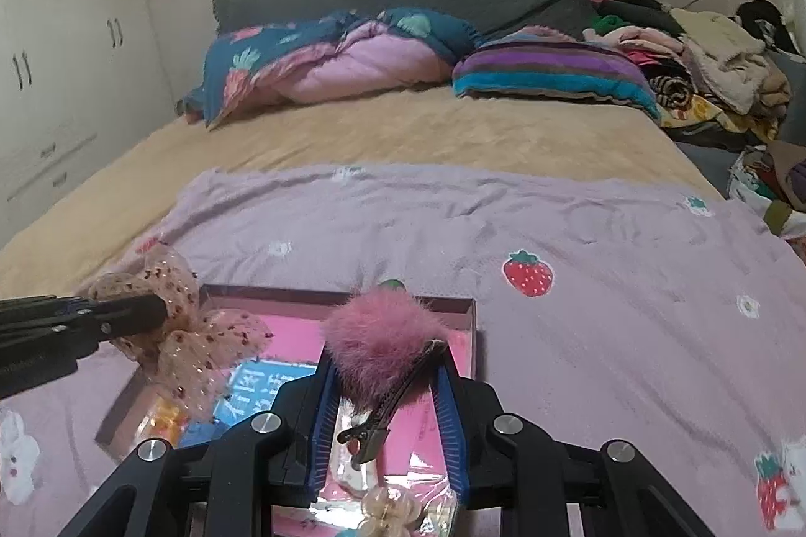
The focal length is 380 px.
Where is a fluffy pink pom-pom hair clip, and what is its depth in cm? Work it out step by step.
Pixel: (380, 338)
Edges: (325, 339), (406, 393)
Span in the image = sqrt((406 - 325)**2 + (393 - 339)**2) = 97 px
Physical span ~ 2.7 cm
Depth = focal length * physical span / span in the image = 380 * 2.7 / 97 = 10.6 cm
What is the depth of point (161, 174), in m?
0.934
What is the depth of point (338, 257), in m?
0.464
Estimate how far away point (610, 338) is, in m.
0.304
